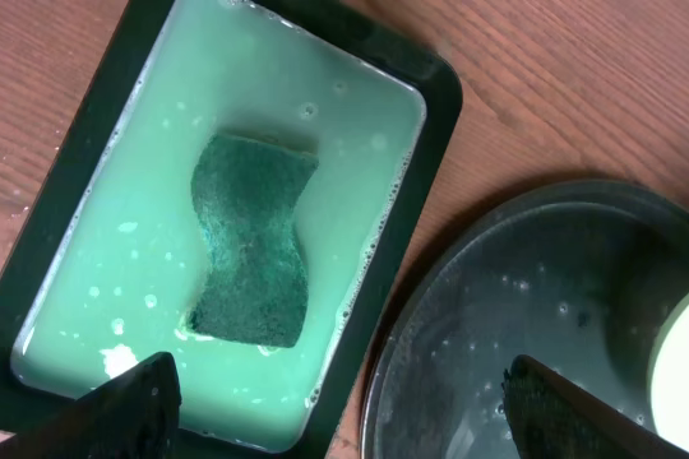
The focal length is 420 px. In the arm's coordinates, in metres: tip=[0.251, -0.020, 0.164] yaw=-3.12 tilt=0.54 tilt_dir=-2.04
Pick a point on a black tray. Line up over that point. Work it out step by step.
Black tray: pixel (9, 407)
Going straight down, the gripper lands at: (270, 291)
Error right in the image ≈ -0.130 m
Error up in the image ≈ -0.057 m
Image right, in the arm's axes = (cos(yaw), sin(yaw)) = (cos(-3.12), sin(-3.12)) = (-1.000, -0.022)
Image up, in the arm's axes = (-sin(yaw), cos(yaw)) = (0.022, -1.000)
Move = error right × image right + error up × image up = -0.130 × (-1.000, -0.022) + (-0.057) × (0.022, -1.000) = (0.129, 0.060) m
Target = tip + move = (0.251, -0.020) + (0.129, 0.060) = (0.380, 0.040) m
Length of the move = √(0.129² + 0.060²) = 0.142 m
Lined up before the move (within 0.02 m)? 0.142 ≥ 0.02, so no
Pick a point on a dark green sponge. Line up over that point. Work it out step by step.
Dark green sponge: pixel (250, 177)
Going straight down, the gripper lands at: (270, 291)
Error right in the image ≈ -0.013 m
Error up in the image ≈ 0.063 m
Image right, in the arm's axes = (cos(yaw), sin(yaw)) = (cos(-3.12), sin(-3.12)) = (-1.000, -0.022)
Image up, in the arm's axes = (-sin(yaw), cos(yaw)) = (0.022, -1.000)
Move = error right × image right + error up × image up = -0.013 × (-1.000, -0.022) + 0.063 × (0.022, -1.000) = (0.014, -0.063) m
Target = tip + move = (0.251, -0.020) + (0.014, -0.063) = (0.265, -0.083) m
Length of the move = √(0.014² + (-0.063)²) = 0.065 m
Lined up before the move (within 0.02 m)? 0.065 ≥ 0.02, so no
